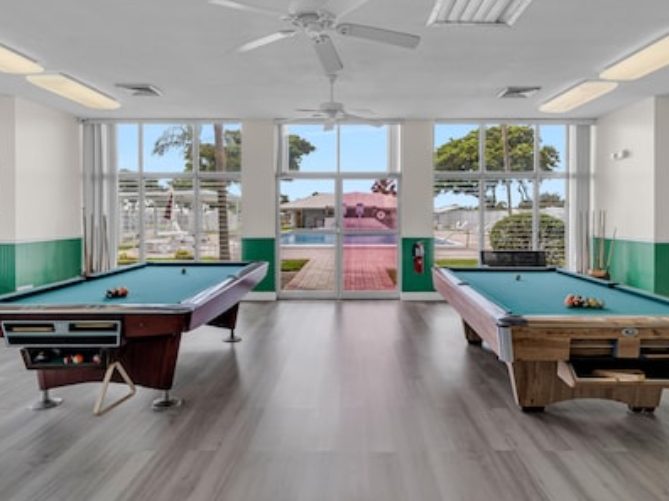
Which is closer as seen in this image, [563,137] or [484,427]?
[484,427]

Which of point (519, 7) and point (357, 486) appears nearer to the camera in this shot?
point (357, 486)

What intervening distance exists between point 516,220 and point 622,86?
9.37 ft

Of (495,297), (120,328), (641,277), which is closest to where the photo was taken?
(120,328)

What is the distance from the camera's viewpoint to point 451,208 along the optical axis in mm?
8307

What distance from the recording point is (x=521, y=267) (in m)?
6.01

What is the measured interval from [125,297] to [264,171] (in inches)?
176

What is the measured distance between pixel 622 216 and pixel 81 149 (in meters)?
8.28

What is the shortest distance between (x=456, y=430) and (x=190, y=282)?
2.73 m

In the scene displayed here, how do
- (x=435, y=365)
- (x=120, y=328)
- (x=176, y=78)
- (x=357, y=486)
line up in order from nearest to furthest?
1. (x=357, y=486)
2. (x=120, y=328)
3. (x=435, y=365)
4. (x=176, y=78)

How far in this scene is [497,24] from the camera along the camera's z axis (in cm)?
398

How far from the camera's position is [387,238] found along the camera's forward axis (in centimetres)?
834

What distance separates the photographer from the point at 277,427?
3.36 metres

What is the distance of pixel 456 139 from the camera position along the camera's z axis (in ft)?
27.0

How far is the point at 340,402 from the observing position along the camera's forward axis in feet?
12.4

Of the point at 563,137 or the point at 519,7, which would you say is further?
the point at 563,137

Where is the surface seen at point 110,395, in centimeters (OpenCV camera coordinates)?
(-165, 107, 399)

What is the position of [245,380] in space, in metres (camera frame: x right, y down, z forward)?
(-0.71, 1.05, 4.30)

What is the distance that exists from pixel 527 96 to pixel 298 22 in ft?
15.0

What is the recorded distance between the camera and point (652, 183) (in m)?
6.38

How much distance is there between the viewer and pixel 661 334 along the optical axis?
2.89 metres

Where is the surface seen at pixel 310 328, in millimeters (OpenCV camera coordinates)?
(-274, 907, 6188)

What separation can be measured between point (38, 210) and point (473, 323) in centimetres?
627
